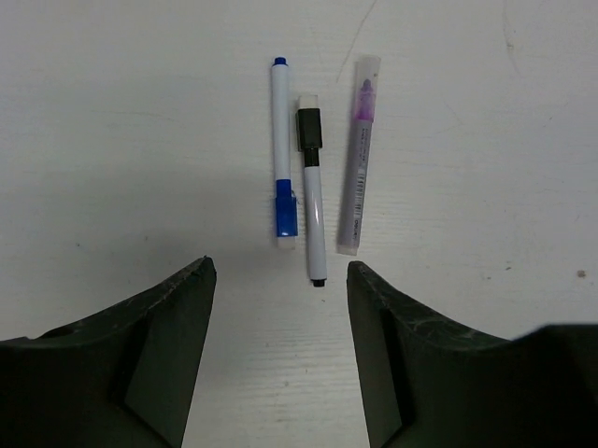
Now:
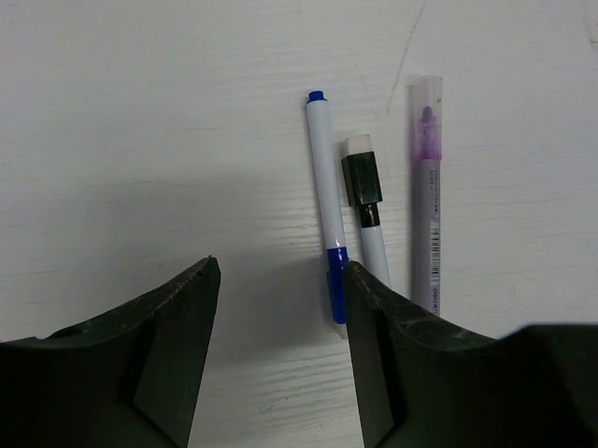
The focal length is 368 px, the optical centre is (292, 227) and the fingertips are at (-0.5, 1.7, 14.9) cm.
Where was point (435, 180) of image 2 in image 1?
[366, 136]
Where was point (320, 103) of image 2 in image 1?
[282, 67]
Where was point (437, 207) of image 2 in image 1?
[365, 158]
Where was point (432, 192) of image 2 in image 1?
[362, 145]
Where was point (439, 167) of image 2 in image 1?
[371, 127]
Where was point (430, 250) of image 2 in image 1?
[355, 190]
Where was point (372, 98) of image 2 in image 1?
[325, 69]
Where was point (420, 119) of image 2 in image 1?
[360, 89]
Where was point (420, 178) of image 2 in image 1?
[354, 134]
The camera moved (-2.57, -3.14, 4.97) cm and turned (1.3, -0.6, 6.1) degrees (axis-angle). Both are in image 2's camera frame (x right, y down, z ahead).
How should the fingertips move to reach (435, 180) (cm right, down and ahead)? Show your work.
Same point in image 1: (366, 136)
Lens distortion: small
Corrected for the turn = (366, 136) rotated by (-1.3, 0.6, -6.1) degrees = (360, 137)
Parallax in x = 360 - 435 = -75 px
Pixels from centre = 360 - 292 = 68 px
Depth = (focal length · move right - pixels from centre · move ahead) / parallax = (368 · (-2.57) - 68 · 4.97) / (-75) = (-945.76 - 337.96) / (-75) = -1283.72 / (-75) = 17.1 cm
Right of the camera = (x - centre x) · depth / focal length = (435 - 292) · 17.1 / 368 = 6.6 cm
Down from the camera = (y - centre y) · depth / focal length = (180 - 227) · 17.1 / 368 = -2.2 cm
Offset = (right, down, depth) - fingertips = (6.6, -2.2, 17.1) - (-0.5, 1.7, 14.9) = (7.1, -3.9, 2.2) cm
Between the fingers? no
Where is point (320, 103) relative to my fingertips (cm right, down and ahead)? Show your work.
Same point in image 1: (282, 67)
Lens distortion: small
Corrected for the turn = (282, 67) rotated by (-1.3, 0.6, -6.1) degrees = (270, 79)
Parallax in x = 270 - 320 = -50 px
Pixels from centre = 270 - 292 = -22 px
Depth = (focal length · move right - pixels from centre · move ahead) / parallax = (368 · (-2.57) - (-22) · 4.97) / (-50) = (-945.76 - (-109.34)) / (-50) = -836.42 / (-50) = 16.7 cm
Right of the camera = (x - centre x) · depth / focal length = (320 - 292) · 16.7 / 368 = 1.3 cm
Down from the camera = (y - centre y) · depth / focal length = (103 - 227) · 16.7 / 368 = -5.6 cm
Offset = (right, down, depth) - fingertips = (1.3, -5.6, 16.7) - (-0.5, 1.7, 14.9) = (1.8, -7.3, 1.8) cm
Between the fingers? no
